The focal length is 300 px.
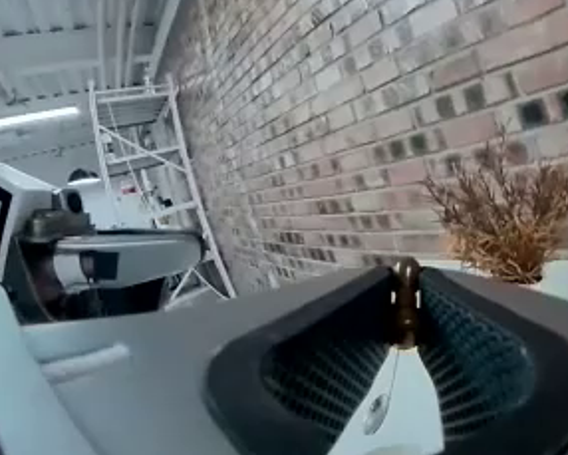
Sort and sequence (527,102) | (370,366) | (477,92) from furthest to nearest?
(477,92)
(527,102)
(370,366)

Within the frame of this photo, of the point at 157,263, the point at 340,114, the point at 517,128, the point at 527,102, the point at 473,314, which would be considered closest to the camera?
the point at 473,314

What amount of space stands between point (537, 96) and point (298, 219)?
932 millimetres

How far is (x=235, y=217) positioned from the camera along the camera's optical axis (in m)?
1.849

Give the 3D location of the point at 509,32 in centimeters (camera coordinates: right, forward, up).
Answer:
(34.8, 31.7, 30.4)

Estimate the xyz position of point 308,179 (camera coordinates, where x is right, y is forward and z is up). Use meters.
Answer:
(0.078, 1.017, 0.155)

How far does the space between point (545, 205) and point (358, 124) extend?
0.512 m

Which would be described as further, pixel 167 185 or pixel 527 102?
pixel 167 185

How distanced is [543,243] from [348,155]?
1.927 ft

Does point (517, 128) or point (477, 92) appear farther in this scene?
point (477, 92)

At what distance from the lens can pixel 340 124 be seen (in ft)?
2.549

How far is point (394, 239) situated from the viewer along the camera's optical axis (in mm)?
775

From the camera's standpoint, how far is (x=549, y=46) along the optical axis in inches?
10.75

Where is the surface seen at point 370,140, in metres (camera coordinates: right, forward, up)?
(0.205, 0.703, 0.210)

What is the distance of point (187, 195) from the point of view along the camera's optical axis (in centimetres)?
289.6

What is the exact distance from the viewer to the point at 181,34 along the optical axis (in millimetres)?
1867

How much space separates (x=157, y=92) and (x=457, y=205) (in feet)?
7.956

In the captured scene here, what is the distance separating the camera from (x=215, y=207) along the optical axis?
2.162 meters

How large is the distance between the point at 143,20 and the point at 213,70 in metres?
2.082

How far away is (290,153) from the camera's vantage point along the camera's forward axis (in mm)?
1059

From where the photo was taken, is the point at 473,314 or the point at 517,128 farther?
the point at 517,128

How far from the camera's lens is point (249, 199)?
5.113 ft

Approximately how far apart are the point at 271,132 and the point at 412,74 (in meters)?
0.684
